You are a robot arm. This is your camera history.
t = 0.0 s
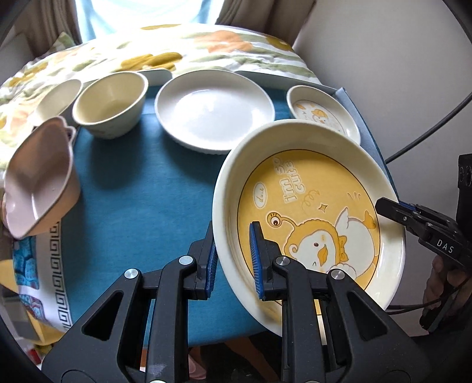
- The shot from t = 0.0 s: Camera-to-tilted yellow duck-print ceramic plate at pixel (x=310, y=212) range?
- 14.4 cm
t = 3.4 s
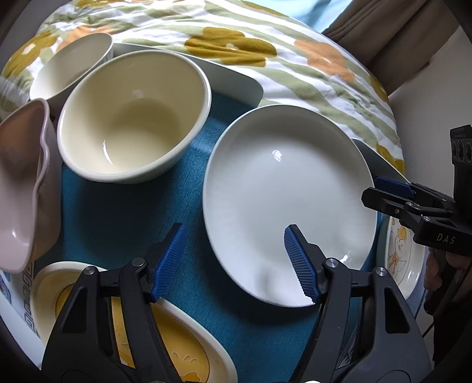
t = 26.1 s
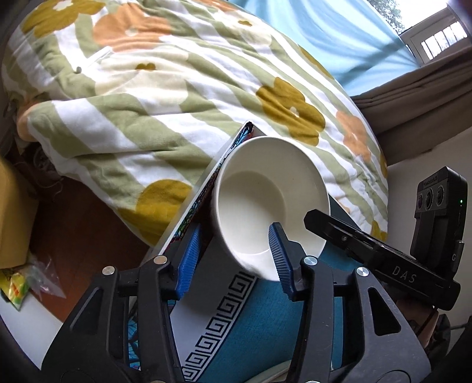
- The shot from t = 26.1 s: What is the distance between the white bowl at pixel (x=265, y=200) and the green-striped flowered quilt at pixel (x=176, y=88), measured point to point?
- 33.5 cm
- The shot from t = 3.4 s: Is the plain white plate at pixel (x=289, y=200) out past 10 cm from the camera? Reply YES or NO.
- YES
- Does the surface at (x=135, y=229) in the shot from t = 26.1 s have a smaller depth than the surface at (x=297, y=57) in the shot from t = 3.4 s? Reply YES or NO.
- YES
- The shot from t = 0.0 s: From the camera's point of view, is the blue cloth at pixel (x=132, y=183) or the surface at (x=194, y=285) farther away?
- the blue cloth at pixel (x=132, y=183)
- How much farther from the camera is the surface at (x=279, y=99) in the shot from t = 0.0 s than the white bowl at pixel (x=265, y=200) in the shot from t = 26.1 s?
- 16.2 cm
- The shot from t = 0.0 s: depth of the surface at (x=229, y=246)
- 9.6 cm
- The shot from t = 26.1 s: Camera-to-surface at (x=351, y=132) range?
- 69.5 cm
